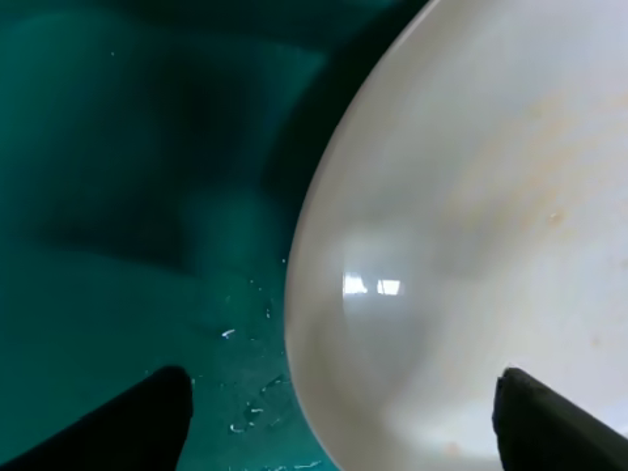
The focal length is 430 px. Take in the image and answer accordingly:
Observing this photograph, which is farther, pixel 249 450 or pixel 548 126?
pixel 249 450

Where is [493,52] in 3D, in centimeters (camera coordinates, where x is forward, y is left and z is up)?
(9.7, -4.3, 4.3)

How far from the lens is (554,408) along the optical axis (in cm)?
7.0

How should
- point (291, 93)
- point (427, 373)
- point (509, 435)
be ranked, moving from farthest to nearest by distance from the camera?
point (427, 373), point (291, 93), point (509, 435)

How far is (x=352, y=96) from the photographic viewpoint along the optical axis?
10.7 centimetres

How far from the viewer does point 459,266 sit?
12.1cm

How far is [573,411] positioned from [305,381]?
0.077 metres

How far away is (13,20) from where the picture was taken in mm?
94

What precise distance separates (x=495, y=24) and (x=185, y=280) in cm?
10.2

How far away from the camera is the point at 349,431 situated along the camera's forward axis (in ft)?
0.444

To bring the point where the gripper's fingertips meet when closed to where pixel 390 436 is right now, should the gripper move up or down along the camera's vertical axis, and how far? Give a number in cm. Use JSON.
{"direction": "down", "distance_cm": 3.3}

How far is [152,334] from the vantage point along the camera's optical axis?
0.125 meters

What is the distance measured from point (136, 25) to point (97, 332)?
0.082 meters

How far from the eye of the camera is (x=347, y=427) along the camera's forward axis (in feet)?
0.443

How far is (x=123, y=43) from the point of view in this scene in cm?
10.0

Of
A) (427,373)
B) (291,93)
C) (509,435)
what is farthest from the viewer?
(427,373)

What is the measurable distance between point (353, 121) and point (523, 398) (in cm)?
7.3

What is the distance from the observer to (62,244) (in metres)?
0.114

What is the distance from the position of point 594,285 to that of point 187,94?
13.1 centimetres

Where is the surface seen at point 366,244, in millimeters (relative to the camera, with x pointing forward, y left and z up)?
(116, -15, -2)

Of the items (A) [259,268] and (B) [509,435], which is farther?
(A) [259,268]

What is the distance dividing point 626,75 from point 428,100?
53 millimetres

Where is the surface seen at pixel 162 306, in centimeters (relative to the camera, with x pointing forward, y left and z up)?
(12.2, 4.2, -2.0)

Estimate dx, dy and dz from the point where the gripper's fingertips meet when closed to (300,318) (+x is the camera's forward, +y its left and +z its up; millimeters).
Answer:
(26, 10, 10)

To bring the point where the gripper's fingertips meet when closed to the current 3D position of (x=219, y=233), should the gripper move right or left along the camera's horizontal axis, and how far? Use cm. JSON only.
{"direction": "left", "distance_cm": 3.1}

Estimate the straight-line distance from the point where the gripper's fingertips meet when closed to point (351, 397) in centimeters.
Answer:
4.0

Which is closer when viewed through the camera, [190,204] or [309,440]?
[190,204]
